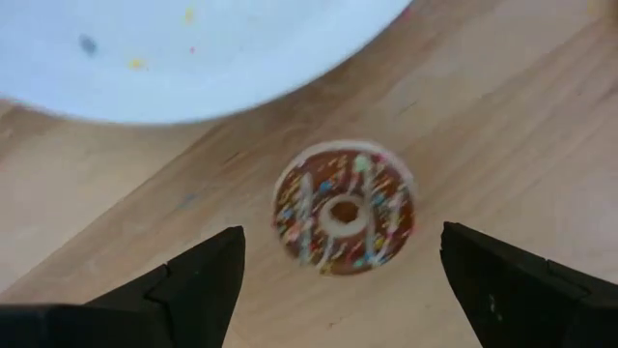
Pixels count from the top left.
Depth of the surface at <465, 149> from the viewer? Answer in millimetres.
115 mm.

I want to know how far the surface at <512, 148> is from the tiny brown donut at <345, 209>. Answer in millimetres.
67 mm.

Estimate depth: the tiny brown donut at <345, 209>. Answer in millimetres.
109 mm.

